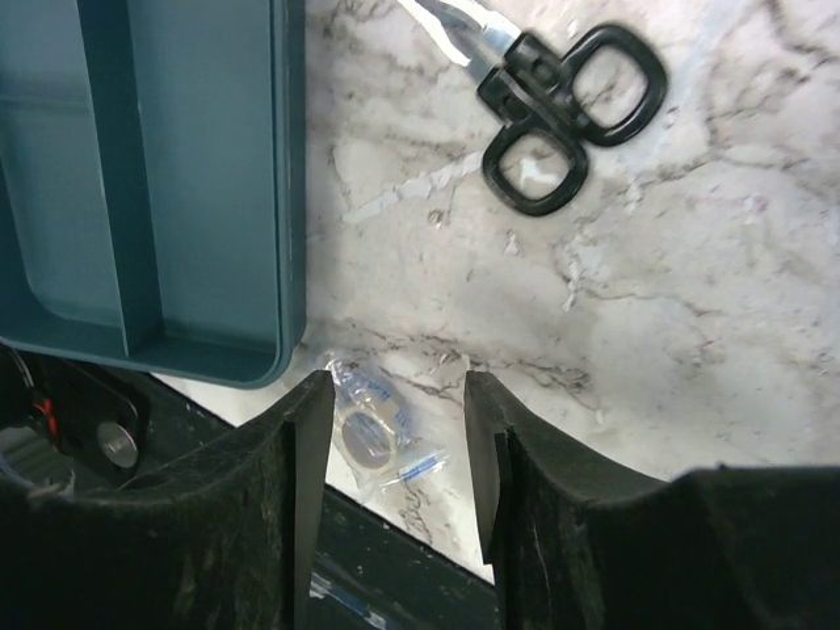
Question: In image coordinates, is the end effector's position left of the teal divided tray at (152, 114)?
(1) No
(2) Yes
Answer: 1

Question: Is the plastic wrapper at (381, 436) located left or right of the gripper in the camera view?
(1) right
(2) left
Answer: 2

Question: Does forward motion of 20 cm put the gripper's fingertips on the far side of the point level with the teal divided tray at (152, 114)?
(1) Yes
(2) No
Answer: 1

